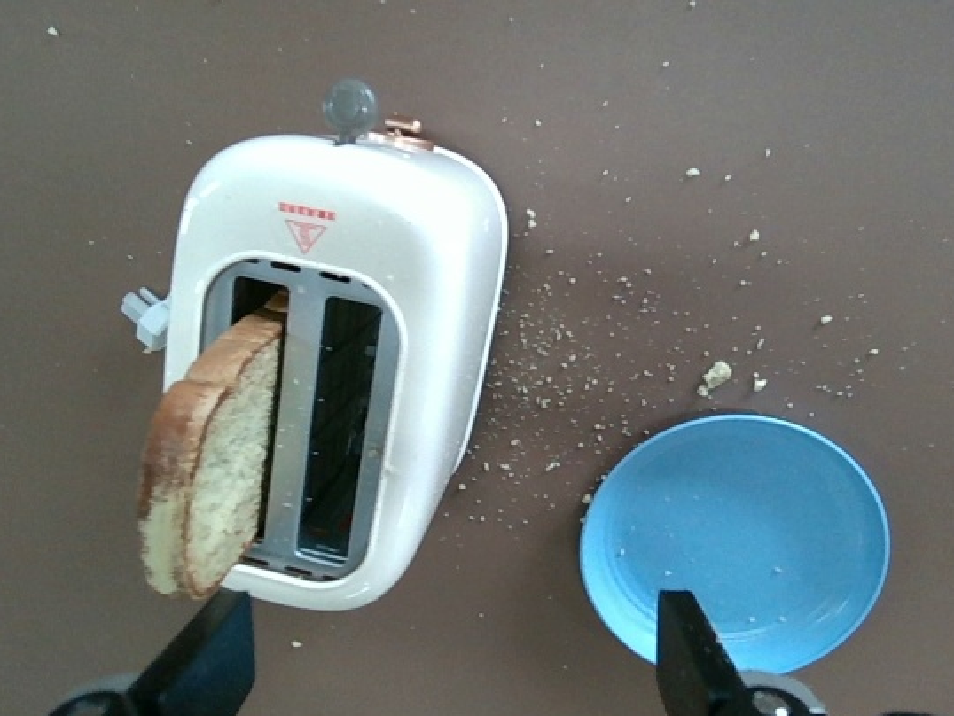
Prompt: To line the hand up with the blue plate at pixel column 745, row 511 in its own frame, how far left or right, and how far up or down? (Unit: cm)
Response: Right 17.4 cm, down 7.4 cm.

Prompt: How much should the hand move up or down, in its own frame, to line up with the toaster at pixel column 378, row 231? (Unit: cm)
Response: Up 9.8 cm.

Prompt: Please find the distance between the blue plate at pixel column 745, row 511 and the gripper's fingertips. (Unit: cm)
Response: Roughly 34.5 cm.

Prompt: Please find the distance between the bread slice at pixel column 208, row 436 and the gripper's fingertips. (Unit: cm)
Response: Roughly 13.0 cm.

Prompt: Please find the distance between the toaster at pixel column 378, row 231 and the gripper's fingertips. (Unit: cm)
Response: Roughly 16.1 cm.

